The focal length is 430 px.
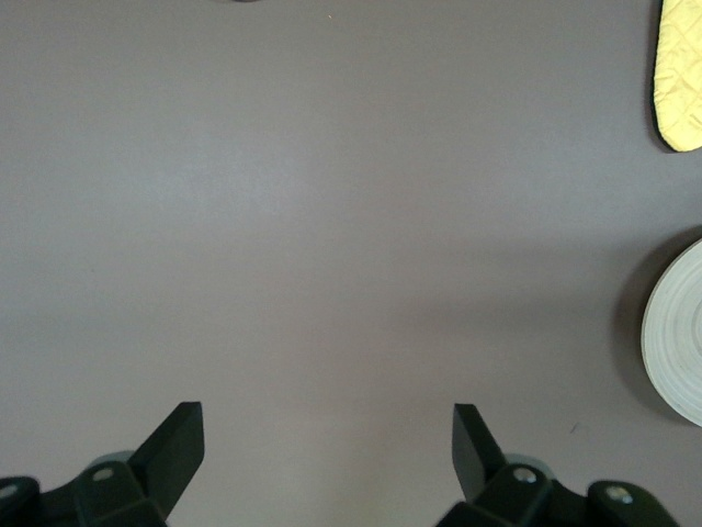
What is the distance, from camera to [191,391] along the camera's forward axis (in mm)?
639

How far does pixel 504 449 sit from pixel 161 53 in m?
0.752

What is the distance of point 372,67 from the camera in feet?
1.873

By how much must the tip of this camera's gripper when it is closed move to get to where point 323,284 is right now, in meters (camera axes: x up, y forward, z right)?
(0.038, 0.447, -0.035)

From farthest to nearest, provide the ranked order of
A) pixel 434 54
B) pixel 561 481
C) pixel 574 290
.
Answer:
pixel 561 481
pixel 574 290
pixel 434 54

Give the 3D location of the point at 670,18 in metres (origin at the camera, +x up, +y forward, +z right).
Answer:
(0.318, 0.540, 0.403)

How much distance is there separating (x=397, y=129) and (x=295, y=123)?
14.0 cm

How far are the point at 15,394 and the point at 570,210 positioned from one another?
868 mm

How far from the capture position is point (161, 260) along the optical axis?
0.613 metres

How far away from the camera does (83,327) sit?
63.0 centimetres

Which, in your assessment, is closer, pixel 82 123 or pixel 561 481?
pixel 82 123

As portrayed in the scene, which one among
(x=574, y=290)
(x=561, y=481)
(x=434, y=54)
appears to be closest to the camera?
(x=434, y=54)

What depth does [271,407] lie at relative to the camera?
640mm

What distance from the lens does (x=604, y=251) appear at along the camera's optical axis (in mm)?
597

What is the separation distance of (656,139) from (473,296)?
0.326 m

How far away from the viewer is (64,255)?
2.021 ft

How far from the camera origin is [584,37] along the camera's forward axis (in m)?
0.559

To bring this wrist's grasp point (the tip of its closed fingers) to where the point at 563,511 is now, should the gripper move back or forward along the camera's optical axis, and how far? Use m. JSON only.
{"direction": "back", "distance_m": 0.065}

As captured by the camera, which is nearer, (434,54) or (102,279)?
(434,54)

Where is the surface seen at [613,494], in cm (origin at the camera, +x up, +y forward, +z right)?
(-5.1, 9.5, 5.9)

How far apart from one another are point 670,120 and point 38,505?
71.6 centimetres

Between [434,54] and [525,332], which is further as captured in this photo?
[525,332]

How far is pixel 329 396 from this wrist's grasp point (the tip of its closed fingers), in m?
0.489

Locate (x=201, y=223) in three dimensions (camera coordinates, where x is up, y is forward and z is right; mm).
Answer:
(64, 604, -218)

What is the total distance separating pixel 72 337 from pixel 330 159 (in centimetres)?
46.7

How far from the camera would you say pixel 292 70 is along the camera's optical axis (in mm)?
574

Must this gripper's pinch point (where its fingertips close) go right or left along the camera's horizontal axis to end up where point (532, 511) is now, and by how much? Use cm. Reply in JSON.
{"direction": "right", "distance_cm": 4.9}
